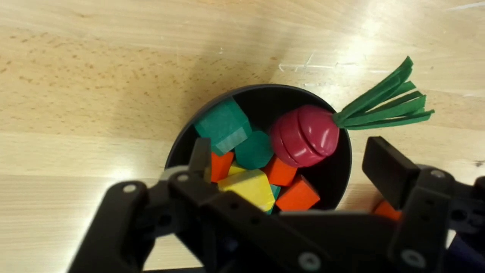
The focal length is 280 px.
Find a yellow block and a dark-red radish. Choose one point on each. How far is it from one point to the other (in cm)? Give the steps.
Yellow block: pixel (248, 187), depth: about 23.8 cm
Dark-red radish: pixel (305, 134), depth: about 22.1 cm
Offset in the image plane: about 6.4 cm
Depth offset = 23.8 - 22.1 = 1.7 cm
Distance = sqrt(offset in the image plane^2 + depth offset^2) = sqrt(6.4^2 + 1.7^2) = 6.6 cm
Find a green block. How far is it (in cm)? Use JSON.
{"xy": [223, 123], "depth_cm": 21.1}
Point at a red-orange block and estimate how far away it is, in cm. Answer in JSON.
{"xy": [298, 195], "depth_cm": 27.8}
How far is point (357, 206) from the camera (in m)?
0.374
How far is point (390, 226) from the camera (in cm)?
8.3
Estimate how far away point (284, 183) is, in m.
0.279
